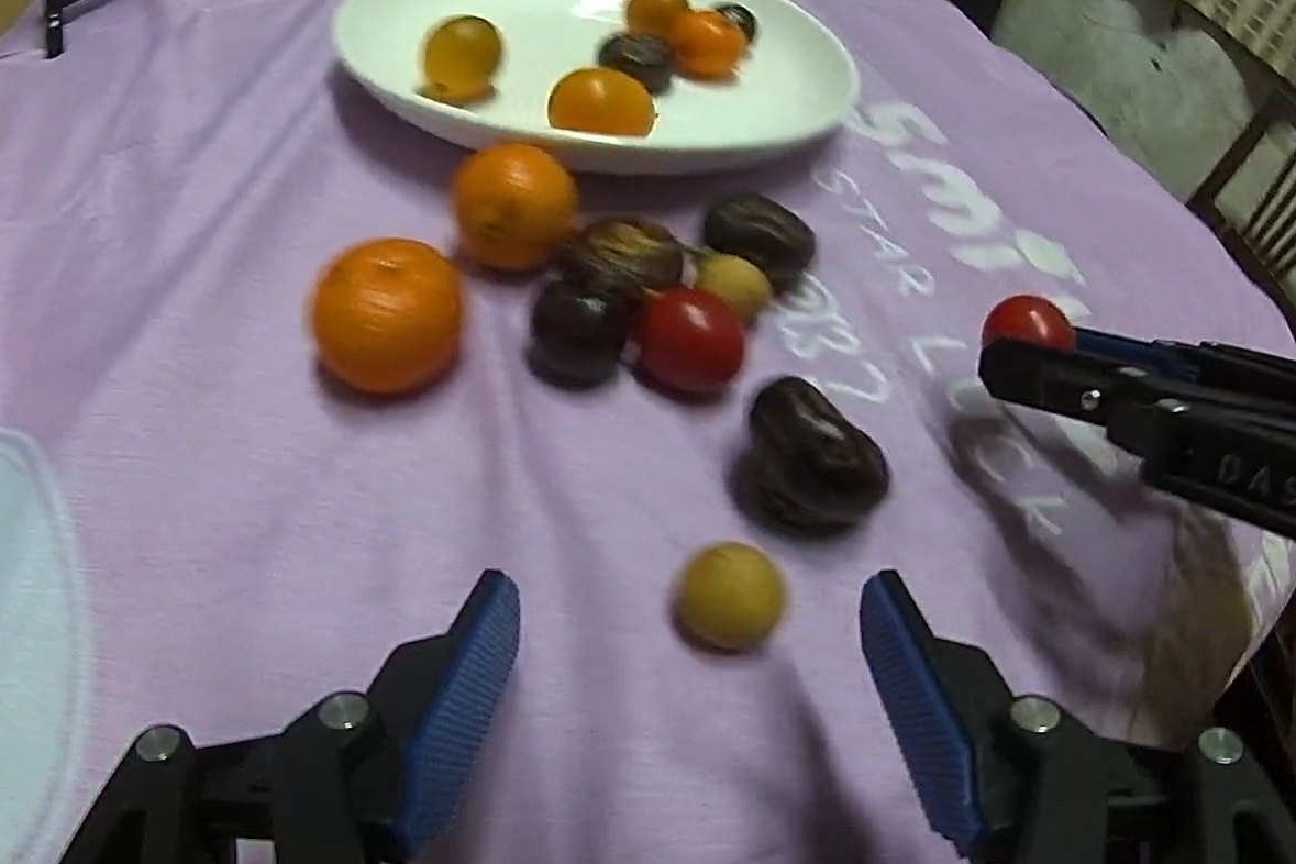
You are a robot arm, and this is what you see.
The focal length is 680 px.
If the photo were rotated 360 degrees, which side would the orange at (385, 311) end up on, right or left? left
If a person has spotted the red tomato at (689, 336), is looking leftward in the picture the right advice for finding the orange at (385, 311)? yes
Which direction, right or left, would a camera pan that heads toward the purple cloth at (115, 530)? left
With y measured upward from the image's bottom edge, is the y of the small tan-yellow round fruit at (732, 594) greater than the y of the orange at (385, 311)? no
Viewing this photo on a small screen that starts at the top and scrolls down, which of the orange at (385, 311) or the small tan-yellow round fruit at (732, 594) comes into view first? the orange
